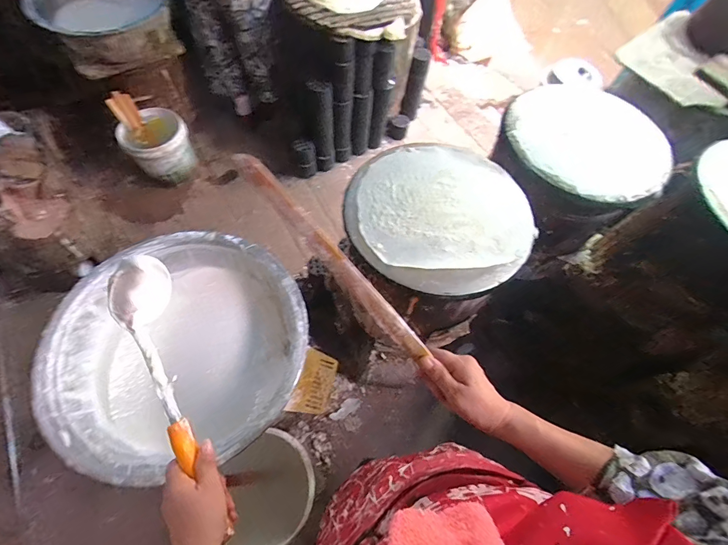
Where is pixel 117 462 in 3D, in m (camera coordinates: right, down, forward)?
(-0.432, 0.333, 0.641)

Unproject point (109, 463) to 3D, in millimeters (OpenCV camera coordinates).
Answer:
(-439, 331, 634)

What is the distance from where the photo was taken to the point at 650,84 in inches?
42.92

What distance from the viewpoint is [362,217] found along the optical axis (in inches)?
28.91

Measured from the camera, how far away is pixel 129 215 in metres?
1.745

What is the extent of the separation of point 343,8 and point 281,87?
0.492 metres

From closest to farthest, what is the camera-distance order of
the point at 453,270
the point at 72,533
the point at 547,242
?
the point at 453,270 < the point at 547,242 < the point at 72,533

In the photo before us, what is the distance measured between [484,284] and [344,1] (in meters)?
1.384

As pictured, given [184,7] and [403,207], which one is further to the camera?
[184,7]

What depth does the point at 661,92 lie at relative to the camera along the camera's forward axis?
1.087 meters

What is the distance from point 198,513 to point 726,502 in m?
0.514

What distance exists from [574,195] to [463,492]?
0.678 metres

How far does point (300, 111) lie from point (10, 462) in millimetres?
1794

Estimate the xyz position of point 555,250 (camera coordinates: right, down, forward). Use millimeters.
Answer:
(523, -59, 999)

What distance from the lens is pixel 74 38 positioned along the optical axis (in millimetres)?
1468

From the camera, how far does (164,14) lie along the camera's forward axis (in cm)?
156.6

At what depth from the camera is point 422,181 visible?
77.4cm

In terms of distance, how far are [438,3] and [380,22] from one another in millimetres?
1198

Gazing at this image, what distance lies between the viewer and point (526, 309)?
4.797 ft

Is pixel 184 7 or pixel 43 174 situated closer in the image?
pixel 43 174

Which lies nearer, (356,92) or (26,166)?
(26,166)

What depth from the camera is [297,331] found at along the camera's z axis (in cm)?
76.5

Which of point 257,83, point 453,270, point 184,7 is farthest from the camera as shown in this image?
point 257,83
